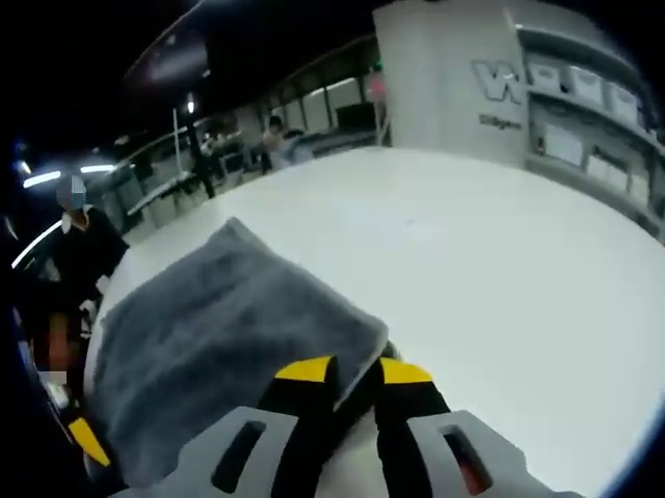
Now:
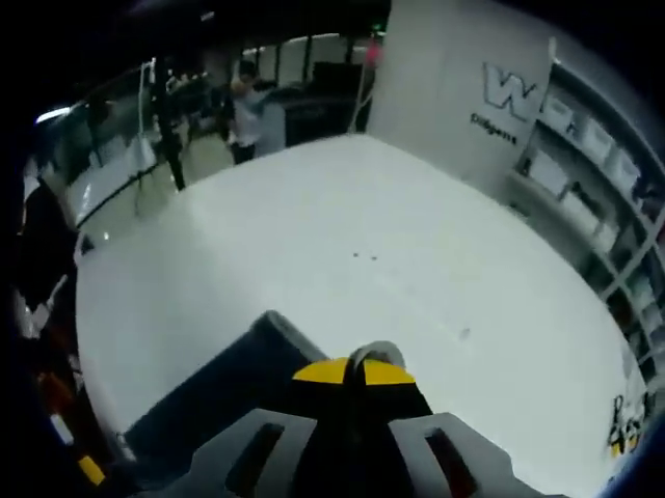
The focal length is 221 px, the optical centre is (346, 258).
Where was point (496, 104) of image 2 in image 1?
[496, 98]
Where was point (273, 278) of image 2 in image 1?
[248, 218]
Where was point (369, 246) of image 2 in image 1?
[327, 192]
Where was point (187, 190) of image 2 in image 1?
[217, 197]
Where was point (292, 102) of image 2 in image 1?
[319, 143]
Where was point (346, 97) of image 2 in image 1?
[369, 131]
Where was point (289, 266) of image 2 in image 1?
[261, 211]
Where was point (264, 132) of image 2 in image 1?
hidden
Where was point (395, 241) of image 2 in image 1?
[352, 186]
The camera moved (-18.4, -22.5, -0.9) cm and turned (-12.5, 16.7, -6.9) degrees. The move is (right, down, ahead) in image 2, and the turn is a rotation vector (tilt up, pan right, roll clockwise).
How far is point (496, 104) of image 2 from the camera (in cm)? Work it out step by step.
Match in image 1: (496, 98)
Lens distortion: too large to triangulate
Estimated depth ≈ 152.7 cm
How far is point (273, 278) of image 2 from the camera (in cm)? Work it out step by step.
Match in image 1: (248, 218)
Lens distortion: too large to triangulate
Estimated depth ≈ 32.5 cm
